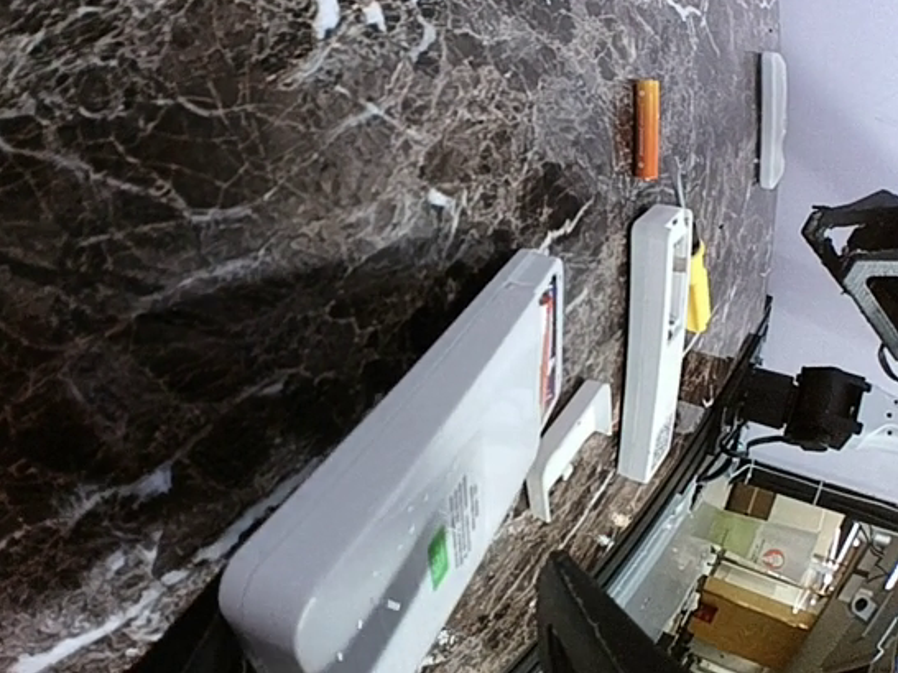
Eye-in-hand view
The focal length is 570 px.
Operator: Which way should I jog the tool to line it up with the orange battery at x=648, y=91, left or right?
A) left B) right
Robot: B
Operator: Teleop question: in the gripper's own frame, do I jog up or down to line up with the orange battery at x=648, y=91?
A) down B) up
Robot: B
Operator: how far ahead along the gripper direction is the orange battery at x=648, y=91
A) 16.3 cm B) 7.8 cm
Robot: A
